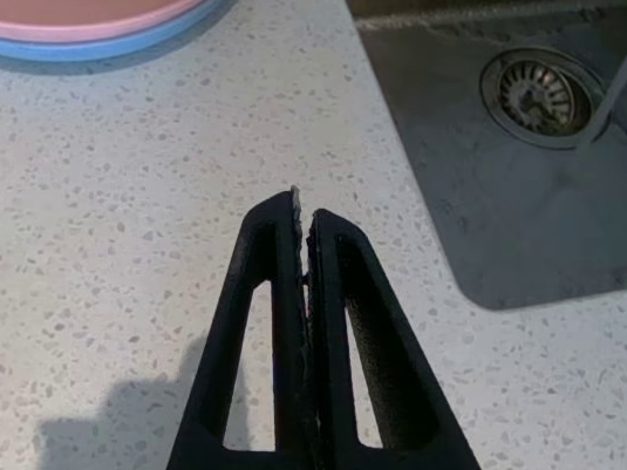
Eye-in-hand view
In camera coordinates, the drain strainer has a depth of 658mm.
Measured across, the drain strainer comes to 98mm.
